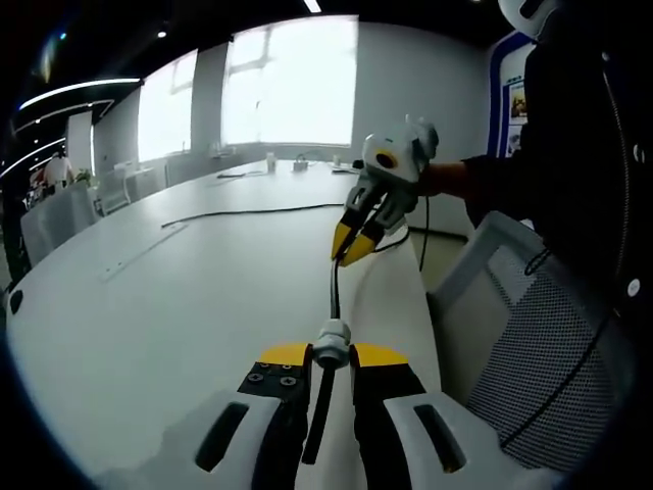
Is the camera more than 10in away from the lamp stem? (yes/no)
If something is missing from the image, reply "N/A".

N/A

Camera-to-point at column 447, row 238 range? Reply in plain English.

That's 94.1in.

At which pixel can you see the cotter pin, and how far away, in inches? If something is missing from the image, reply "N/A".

N/A

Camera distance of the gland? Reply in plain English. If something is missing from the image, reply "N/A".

Estimated at 4.5in.

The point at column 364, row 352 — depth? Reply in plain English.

Approximately 3.8in.

